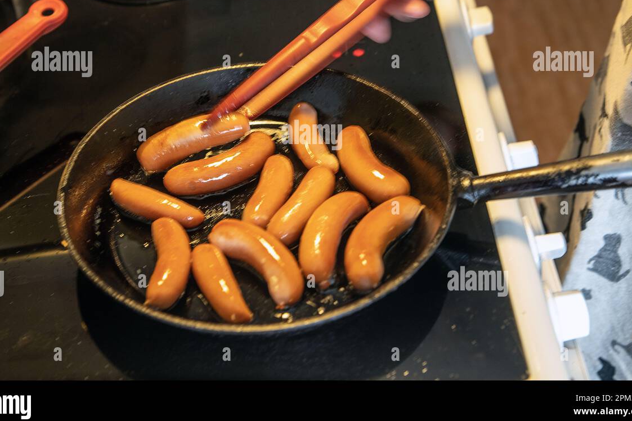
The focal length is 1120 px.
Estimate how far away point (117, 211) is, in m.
0.790
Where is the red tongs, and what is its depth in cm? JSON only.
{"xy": [340, 28], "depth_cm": 81.7}
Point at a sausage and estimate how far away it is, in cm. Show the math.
Pixel: (221, 167)
Endpoints: (168, 189), (275, 146)
Span in pixels = √((275 − 168)² + (189 − 146)²) = 115 px
Real span ≈ 8.2 cm
Distance = focal length × real span / span in pixels = 1120 × 8.2 / 115 = 79.9 cm
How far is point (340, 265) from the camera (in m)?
0.753
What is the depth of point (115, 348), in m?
0.733
